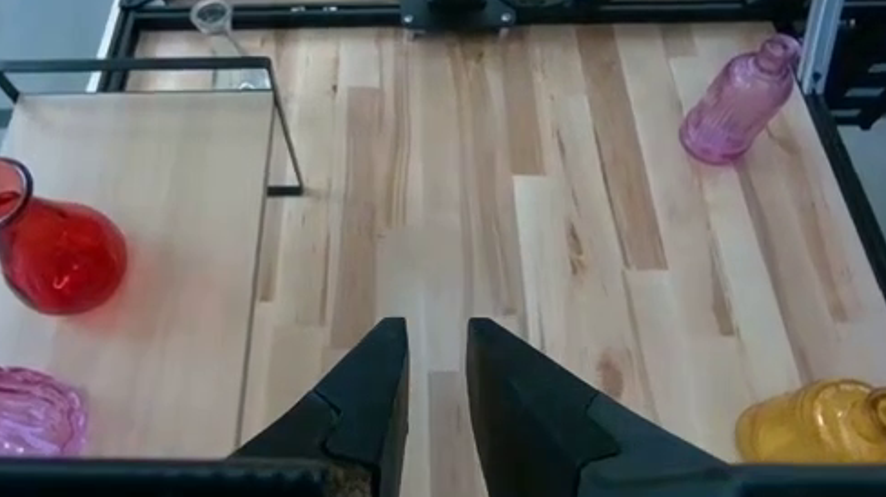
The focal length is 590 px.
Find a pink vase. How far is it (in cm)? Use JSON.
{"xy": [747, 93], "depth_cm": 51.1}
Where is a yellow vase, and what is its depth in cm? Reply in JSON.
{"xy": [845, 421], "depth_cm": 37.0}
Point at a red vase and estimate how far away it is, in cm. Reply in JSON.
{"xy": [62, 249], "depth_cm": 33.1}
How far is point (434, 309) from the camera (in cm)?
51.9
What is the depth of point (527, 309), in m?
0.518
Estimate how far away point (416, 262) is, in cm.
54.0
